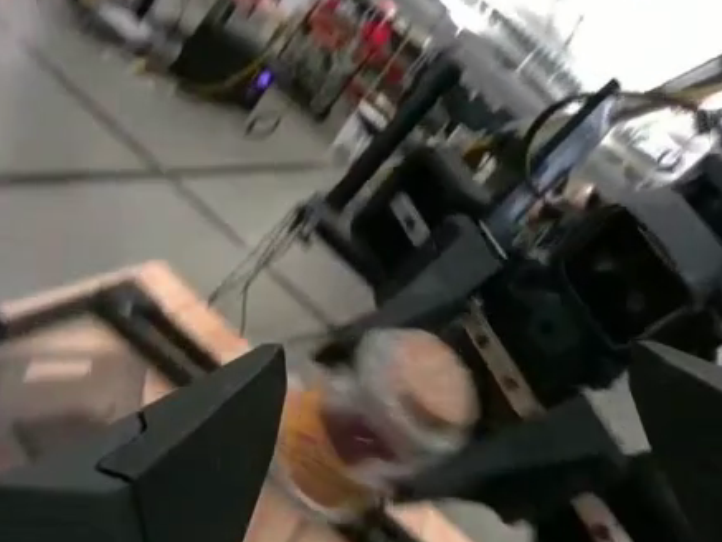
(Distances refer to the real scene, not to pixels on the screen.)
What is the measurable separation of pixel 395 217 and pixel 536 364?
0.296 feet

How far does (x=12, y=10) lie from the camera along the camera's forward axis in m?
3.557

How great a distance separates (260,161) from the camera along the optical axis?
14.491ft

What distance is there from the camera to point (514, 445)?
6.52 inches

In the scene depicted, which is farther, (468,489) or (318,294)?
(318,294)

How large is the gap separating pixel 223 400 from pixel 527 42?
196.17 inches

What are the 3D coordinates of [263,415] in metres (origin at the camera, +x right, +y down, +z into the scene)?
(-0.017, 0.026, 0.097)

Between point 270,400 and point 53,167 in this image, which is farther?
point 53,167

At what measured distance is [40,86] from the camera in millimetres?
3028

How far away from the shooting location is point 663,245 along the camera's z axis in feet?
0.577

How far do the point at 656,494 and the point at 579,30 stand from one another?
4736 mm

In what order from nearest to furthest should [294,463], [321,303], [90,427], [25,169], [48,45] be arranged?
1. [294,463]
2. [90,427]
3. [25,169]
4. [321,303]
5. [48,45]

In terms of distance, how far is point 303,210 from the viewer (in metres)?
1.206

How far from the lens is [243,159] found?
164.99 inches

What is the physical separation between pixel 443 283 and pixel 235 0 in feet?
16.929

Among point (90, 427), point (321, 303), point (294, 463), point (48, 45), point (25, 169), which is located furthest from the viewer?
point (48, 45)

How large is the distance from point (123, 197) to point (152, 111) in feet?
4.215

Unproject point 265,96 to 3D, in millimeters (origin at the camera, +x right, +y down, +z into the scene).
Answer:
(-927, -1714, 5361)

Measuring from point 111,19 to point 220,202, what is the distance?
203.3cm

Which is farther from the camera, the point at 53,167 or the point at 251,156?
the point at 251,156

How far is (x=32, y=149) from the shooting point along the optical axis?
8.274ft

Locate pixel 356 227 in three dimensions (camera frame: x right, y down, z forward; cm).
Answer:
(-0.2, -2.1, 25.6)

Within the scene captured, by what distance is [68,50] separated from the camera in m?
3.632
